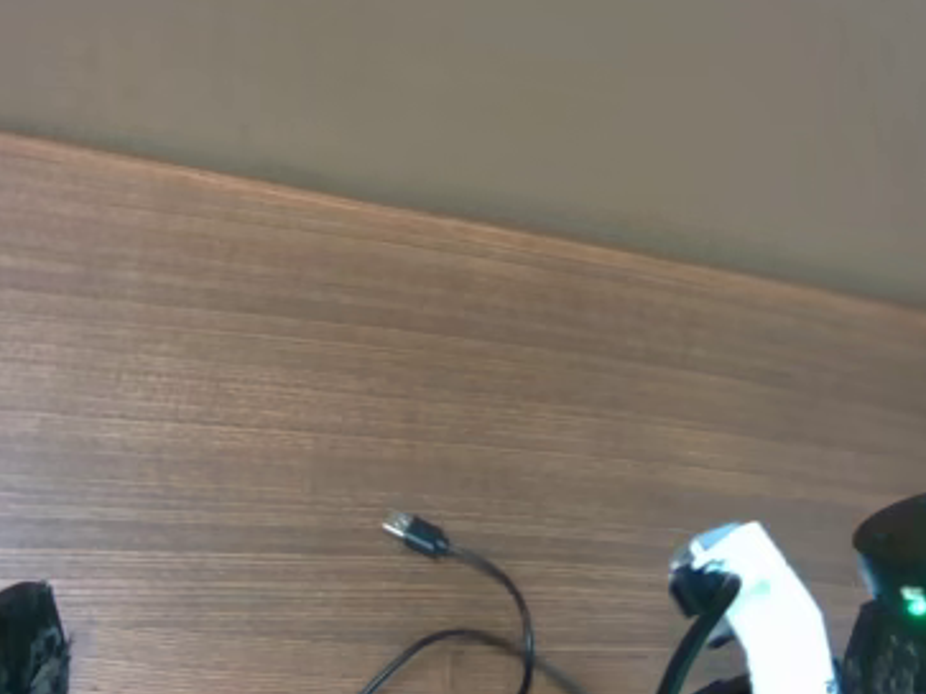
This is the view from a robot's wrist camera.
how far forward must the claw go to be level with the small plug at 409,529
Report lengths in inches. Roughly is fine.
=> 11 in.
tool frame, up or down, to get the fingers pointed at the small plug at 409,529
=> Down.
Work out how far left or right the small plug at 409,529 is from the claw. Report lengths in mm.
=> 29 mm to the left.
